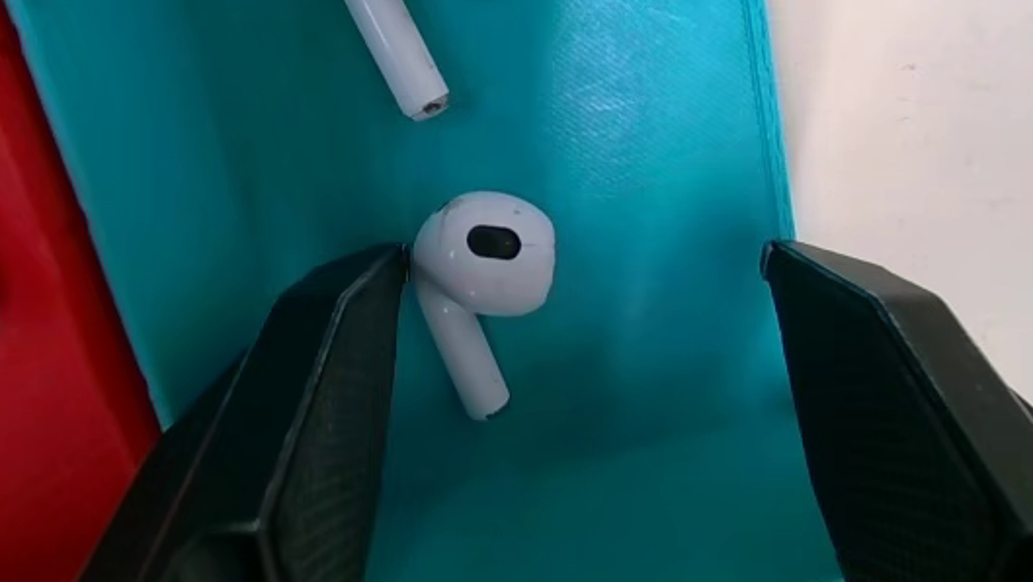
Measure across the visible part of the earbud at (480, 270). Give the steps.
Actual span ≈ 2.4 cm
Opposite edges: (445, 364), (508, 196)
Span in the image = √((508 − 445)² + (364 − 196)²) = 179 px
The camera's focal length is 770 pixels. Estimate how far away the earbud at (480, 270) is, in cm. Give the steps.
Depth = focal length × actual span / span in the image = 770 × 2.4 / 179 = 10.3 cm
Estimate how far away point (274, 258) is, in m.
0.098
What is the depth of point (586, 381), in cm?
11.1
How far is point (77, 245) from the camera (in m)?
0.085
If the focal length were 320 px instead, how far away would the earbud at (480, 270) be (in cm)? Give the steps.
Depth = focal length × actual span / span in the image = 320 × 2.4 / 179 = 4.3 cm
